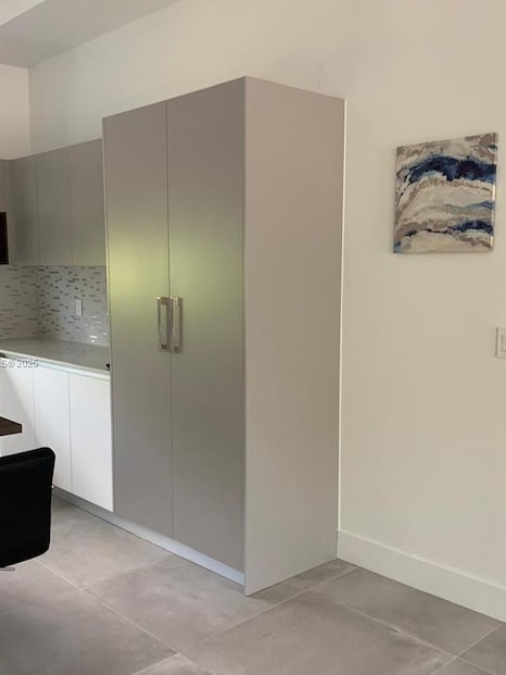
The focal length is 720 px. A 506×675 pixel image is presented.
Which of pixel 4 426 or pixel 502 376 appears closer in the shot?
pixel 4 426

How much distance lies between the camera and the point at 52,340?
17.1ft

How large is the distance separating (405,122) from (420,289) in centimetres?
69

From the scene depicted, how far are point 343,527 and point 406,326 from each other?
1.04 metres

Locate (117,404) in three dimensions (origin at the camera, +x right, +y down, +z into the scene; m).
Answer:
(-0.69, 0.34, 3.64)

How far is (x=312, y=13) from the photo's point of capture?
130 inches

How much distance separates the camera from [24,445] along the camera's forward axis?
14.7 ft

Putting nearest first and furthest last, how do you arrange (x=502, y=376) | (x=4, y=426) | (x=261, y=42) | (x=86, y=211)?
(x=4, y=426)
(x=502, y=376)
(x=261, y=42)
(x=86, y=211)

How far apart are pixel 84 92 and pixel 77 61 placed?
0.22 m

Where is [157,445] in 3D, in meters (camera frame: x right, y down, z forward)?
(-0.46, 0.52, 3.42)

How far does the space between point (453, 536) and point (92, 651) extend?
1509mm

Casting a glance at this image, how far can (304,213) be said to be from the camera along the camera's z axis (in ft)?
10.1

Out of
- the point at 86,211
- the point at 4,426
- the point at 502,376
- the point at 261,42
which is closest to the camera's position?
the point at 4,426

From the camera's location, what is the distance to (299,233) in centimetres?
308

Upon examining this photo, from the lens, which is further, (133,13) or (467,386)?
(133,13)

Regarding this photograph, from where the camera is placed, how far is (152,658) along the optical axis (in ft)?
8.35

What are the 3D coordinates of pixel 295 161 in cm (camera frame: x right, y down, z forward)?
(18, -73, 304)

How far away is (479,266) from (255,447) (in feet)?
3.77

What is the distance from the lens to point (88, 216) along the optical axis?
167 inches

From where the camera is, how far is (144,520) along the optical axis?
3556 mm

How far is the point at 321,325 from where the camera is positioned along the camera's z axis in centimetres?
323

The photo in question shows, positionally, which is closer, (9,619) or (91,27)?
(9,619)

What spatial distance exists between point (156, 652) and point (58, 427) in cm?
186
